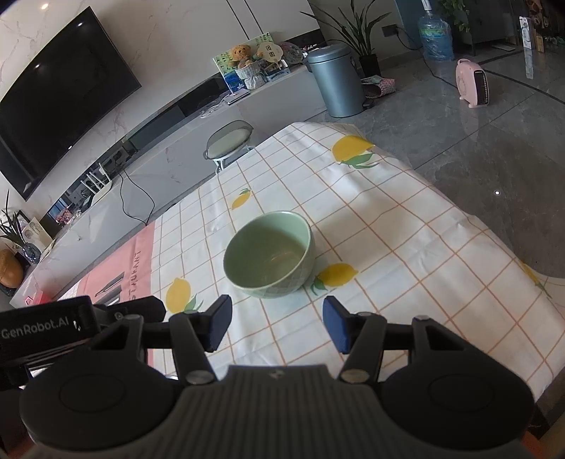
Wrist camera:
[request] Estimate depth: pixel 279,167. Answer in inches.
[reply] approximately 17 in
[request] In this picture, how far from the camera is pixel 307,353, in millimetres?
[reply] approximately 217 mm
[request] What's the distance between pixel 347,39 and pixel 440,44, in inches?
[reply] approximately 32 in
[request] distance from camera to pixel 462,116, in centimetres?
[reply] approximately 90 cm
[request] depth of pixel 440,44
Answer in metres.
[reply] approximately 1.27 m
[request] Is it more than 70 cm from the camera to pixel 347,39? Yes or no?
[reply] yes
